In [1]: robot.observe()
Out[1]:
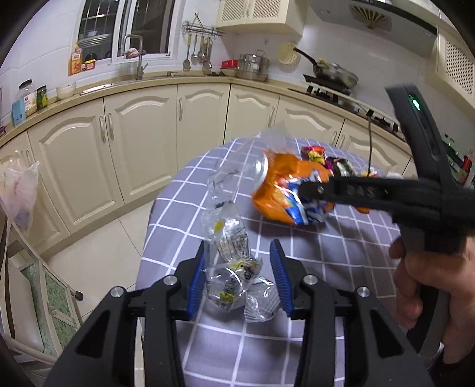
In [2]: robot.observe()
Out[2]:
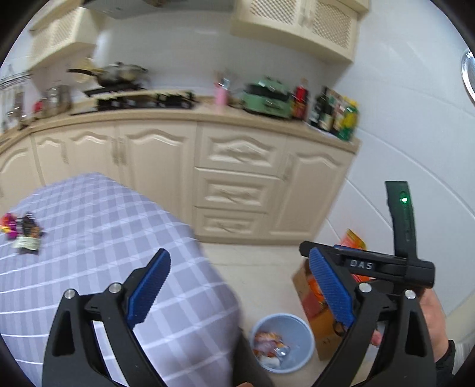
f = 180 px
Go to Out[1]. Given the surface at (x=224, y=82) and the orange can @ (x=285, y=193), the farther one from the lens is the surface at (x=224, y=82).
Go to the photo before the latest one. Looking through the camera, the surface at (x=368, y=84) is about 91 cm away.
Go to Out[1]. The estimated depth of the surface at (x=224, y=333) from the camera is 10 cm.
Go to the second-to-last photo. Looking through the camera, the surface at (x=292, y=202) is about 17 cm away.
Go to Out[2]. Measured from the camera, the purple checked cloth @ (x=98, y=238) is 21 cm away.
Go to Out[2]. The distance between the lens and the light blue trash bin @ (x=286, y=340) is 61 cm.
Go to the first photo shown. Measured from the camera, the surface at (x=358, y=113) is 80 cm away.
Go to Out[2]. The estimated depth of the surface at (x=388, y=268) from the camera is 11 cm.
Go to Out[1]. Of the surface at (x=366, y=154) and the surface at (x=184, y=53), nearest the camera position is the surface at (x=366, y=154).
